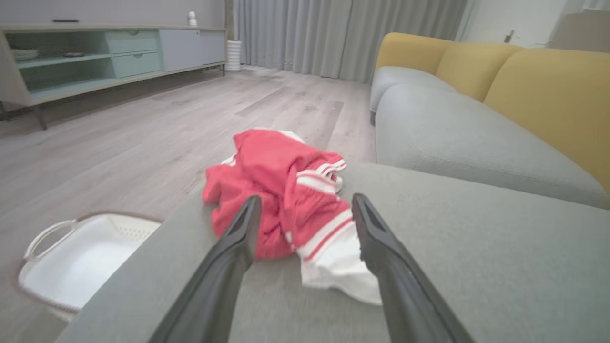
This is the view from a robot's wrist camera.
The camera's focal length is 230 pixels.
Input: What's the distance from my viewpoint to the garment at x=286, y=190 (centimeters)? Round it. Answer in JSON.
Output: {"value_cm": 23}
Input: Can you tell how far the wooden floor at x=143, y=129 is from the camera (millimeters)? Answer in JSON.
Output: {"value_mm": 1351}
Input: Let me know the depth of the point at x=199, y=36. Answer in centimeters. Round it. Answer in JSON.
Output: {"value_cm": 224}
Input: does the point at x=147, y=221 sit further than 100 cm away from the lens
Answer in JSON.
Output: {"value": false}
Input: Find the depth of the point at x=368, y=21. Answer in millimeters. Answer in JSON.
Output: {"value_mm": 3188}
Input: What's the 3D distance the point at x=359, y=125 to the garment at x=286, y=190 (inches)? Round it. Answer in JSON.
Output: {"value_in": 69}
